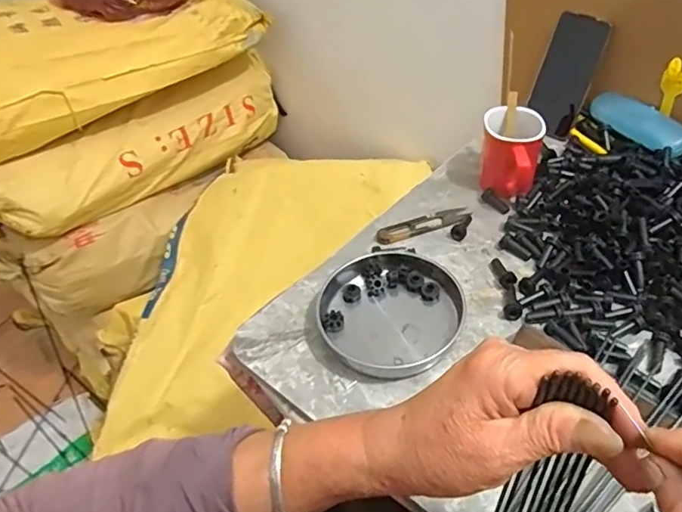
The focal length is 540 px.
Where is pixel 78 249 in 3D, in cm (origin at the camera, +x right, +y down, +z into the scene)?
(-49.6, -1.6, 114.4)

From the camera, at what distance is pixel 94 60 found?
42.10 inches

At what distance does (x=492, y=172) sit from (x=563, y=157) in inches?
4.96

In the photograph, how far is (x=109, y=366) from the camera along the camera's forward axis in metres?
1.276

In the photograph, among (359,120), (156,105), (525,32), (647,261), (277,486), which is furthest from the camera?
(359,120)

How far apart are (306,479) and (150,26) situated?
1.063 meters

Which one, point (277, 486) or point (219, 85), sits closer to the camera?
point (277, 486)

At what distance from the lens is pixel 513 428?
0.819 ft

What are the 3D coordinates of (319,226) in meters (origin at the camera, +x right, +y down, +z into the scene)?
(-0.037, -0.061, 1.112)

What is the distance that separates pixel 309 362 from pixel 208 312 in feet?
2.032

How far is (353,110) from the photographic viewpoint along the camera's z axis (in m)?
1.765

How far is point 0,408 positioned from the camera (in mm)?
1606

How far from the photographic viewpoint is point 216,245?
114.8cm

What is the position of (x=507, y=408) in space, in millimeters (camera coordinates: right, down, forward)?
(80, 72, 252)

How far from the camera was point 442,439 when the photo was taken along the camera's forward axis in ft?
0.844

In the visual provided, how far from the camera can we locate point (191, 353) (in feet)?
3.591

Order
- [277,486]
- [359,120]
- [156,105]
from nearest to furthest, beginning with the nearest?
[277,486] → [156,105] → [359,120]

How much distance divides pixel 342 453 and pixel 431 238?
0.381 metres

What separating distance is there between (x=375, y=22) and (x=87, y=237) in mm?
982

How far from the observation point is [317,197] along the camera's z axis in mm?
1130

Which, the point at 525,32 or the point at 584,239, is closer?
the point at 584,239

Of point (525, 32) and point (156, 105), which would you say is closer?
point (525, 32)

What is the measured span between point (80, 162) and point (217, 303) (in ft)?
1.207
